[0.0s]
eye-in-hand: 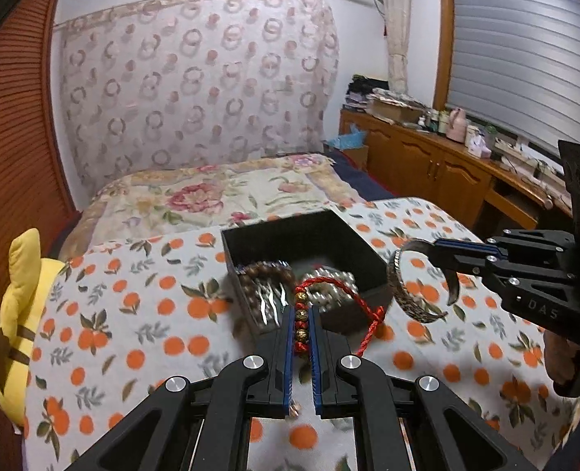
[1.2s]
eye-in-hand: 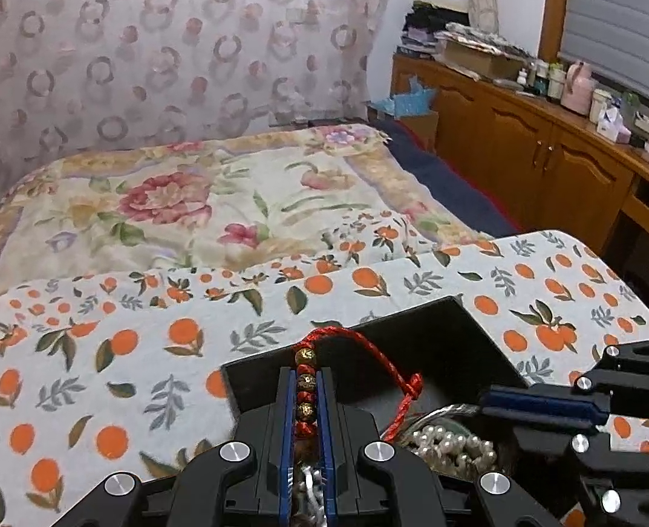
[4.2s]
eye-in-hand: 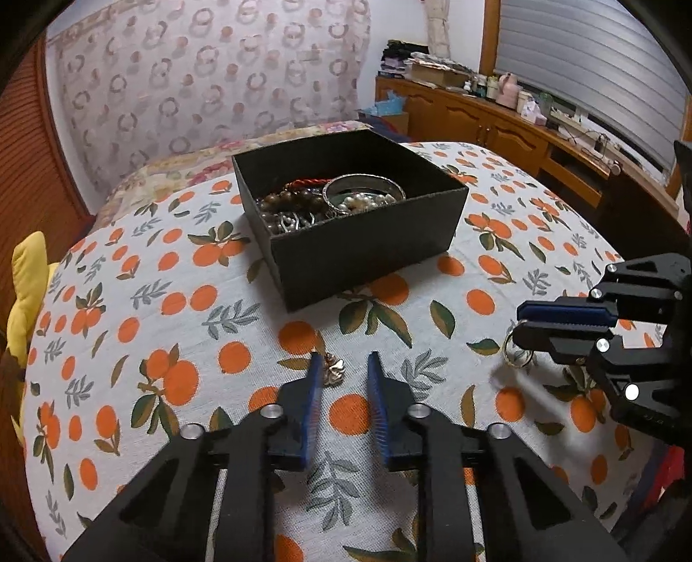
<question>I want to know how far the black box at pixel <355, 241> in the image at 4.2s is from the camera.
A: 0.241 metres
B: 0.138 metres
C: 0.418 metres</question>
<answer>B</answer>
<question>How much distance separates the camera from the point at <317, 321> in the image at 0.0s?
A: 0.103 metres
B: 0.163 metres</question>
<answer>A</answer>
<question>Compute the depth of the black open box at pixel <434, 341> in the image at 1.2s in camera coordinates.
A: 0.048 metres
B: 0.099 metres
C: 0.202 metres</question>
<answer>C</answer>
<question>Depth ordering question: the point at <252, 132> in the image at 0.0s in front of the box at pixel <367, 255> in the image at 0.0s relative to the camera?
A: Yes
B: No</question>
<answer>B</answer>
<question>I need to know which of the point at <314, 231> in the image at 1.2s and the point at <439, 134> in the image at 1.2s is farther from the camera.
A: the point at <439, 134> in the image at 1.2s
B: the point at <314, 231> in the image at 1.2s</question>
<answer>A</answer>
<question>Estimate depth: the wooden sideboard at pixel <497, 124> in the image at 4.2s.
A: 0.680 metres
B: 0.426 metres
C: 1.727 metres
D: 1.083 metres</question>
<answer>D</answer>
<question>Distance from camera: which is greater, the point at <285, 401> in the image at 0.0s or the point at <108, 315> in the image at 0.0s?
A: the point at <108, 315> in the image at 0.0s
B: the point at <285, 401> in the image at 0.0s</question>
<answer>A</answer>
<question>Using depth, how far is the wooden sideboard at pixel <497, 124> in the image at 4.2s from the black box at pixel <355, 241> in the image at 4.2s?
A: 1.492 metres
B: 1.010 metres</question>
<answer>A</answer>
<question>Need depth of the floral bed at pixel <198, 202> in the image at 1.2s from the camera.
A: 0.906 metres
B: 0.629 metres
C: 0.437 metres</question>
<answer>A</answer>
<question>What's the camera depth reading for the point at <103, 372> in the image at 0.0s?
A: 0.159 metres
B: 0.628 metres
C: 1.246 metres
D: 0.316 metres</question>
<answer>A</answer>
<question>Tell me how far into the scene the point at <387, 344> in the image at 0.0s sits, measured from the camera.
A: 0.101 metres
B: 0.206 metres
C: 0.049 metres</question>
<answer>B</answer>
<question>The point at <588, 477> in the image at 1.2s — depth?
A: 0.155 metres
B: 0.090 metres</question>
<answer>B</answer>
